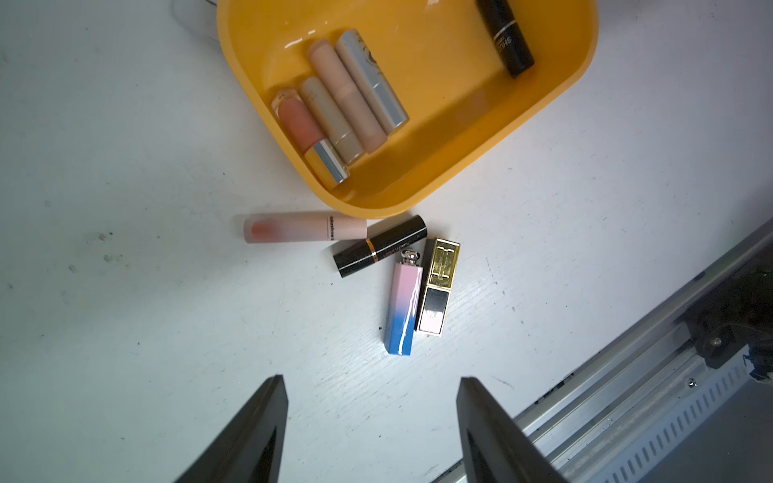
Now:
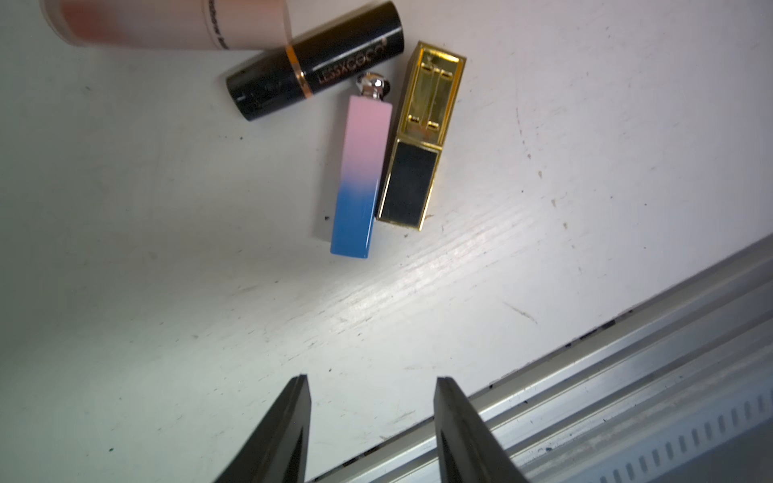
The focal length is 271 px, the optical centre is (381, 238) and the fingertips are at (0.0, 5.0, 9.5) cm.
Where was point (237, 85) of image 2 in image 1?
[341, 260]
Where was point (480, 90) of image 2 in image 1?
[465, 250]
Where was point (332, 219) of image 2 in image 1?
[383, 329]
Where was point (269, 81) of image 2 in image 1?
[358, 258]
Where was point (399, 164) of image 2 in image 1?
[427, 299]
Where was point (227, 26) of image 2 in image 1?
[338, 232]
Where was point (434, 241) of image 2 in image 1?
[445, 338]
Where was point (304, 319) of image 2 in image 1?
[364, 398]
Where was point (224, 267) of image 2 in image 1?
[314, 365]
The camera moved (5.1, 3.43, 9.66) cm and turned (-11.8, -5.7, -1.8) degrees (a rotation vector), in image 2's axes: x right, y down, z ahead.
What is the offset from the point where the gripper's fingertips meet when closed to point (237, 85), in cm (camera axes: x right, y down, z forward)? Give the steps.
Match in image 1: (341, 260)
Lens distortion: small
With the camera's turn undone = (341, 260) rotated by (11.8, 5.7, 1.8) degrees = (368, 203)
Shift in x = 368 − 237 = 131 px
Pixels from centre = 368 − 381 = -13 px
Depth = (focal length × move right − pixels from centre × move ahead) ÷ shift = (271 × 5.1 − (-13) × 9.66) ÷ 131 = (1382.1 − (-125.58)) ÷ 131 = 1507.68 ÷ 131 = 11.5 cm
Right of the camera ≈ -6.1 cm
Down from the camera ≈ -6.1 cm
From the fingertips = (right, down, depth) − fingertips = (-6.1, -6.1, 11.5) − (0.0, 5.0, 9.5) = (-6.1, -11.1, 2.0) cm
Would closing now pinch that exact spot? no
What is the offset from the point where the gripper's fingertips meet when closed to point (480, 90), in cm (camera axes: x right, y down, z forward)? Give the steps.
Match in image 1: (465, 250)
Lens distortion: small, but non-square pixels can throw off triangulation
Depth by eye ≈ 14.1 cm
Right of the camera ≈ 5.1 cm
Down from the camera ≈ -7.2 cm
From the fingertips = (right, down, depth) − fingertips = (5.1, -7.2, 14.1) − (0.0, 5.0, 9.5) = (5.1, -12.2, 4.6) cm
Would closing now pinch that exact spot? no
